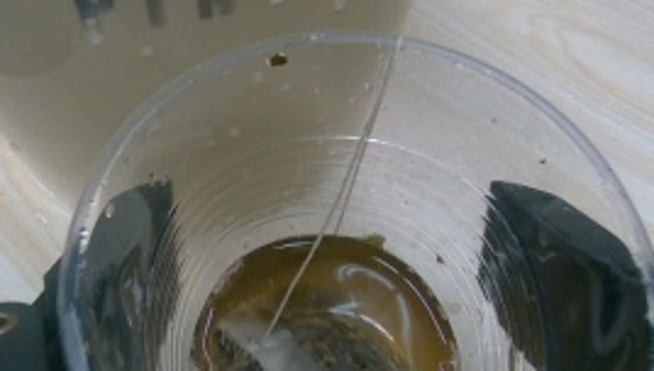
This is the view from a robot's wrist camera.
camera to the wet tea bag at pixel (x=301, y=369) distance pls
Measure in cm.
13 cm.
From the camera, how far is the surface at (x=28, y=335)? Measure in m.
0.06 m.
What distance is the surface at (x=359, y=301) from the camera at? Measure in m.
0.14 m.
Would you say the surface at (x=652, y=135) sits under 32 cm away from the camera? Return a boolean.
True
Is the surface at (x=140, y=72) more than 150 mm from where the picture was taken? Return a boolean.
False
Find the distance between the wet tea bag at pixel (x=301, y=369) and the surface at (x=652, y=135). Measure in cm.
17 cm.
